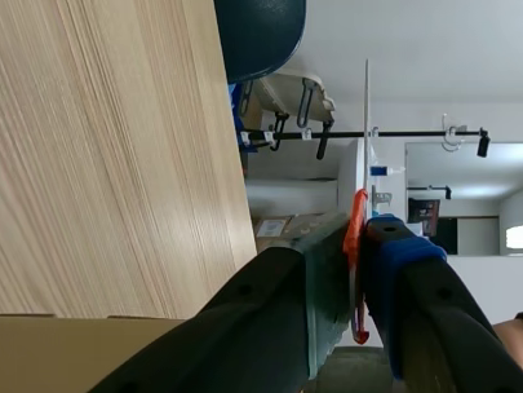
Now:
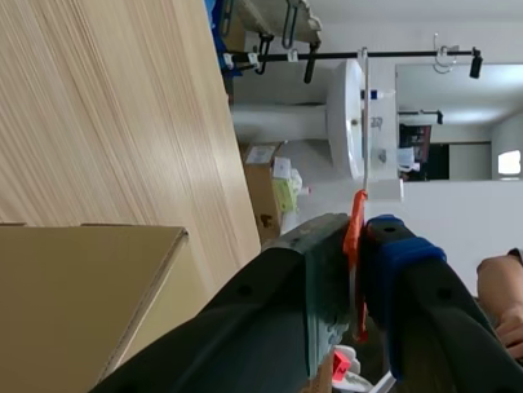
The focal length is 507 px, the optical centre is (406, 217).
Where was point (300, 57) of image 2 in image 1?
[313, 136]
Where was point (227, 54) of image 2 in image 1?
[245, 132]
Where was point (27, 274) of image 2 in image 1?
[54, 366]
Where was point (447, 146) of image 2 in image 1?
[455, 220]
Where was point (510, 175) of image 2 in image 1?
[518, 249]
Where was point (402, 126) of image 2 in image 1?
[411, 200]
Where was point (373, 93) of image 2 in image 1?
[383, 170]
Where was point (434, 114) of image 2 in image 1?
[442, 189]
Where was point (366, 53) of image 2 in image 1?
[377, 132]
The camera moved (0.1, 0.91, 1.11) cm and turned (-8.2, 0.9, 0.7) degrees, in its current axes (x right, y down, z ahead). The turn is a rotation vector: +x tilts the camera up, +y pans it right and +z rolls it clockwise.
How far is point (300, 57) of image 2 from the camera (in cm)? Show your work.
In image 1: (313, 136)
Lens distortion: small
Corrected for the turn = (313, 136) rotated by (8.2, -0.9, -0.7) degrees = (300, 60)
Disparity in y = 60 - 57 = 3 px, too small to triangulate
Depth by eye ≈ 184.5 cm
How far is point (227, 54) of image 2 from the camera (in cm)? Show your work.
In image 1: (245, 132)
Lens distortion: small
Corrected for the turn = (245, 132) rotated by (8.2, -0.9, -0.7) degrees = (229, 57)
Disparity in y = 57 - 54 = 3 px, too small to triangulate
Depth by eye ≈ 183.9 cm
